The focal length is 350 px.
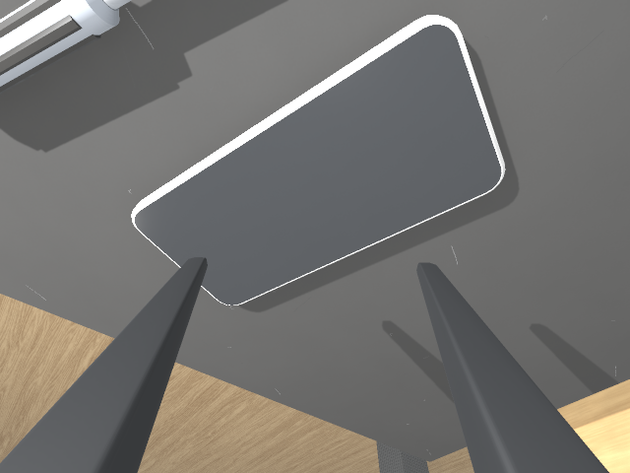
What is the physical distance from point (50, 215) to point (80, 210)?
16 millimetres

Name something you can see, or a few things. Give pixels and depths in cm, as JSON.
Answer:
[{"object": "phone", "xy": [335, 168], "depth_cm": 14.2}]

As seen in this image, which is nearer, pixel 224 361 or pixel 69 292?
pixel 69 292

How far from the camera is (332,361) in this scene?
0.773 feet

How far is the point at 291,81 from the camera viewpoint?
13.0cm

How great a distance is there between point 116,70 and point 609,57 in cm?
17.6

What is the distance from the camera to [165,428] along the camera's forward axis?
7.528 ft

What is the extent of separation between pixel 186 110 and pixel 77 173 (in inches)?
2.40

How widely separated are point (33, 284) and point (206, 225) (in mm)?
118

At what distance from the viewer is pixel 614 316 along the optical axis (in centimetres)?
20.4

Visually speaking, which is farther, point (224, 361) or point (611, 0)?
point (224, 361)

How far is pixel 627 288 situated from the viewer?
19.0 cm

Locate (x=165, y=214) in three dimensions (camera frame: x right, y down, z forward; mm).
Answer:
(-66, -10, 157)

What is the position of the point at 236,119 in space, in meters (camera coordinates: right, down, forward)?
(-0.031, -0.046, 0.139)

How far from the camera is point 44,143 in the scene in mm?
147

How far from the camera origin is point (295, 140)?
0.14 meters

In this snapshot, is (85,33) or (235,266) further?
(235,266)

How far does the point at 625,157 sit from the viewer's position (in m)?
0.15
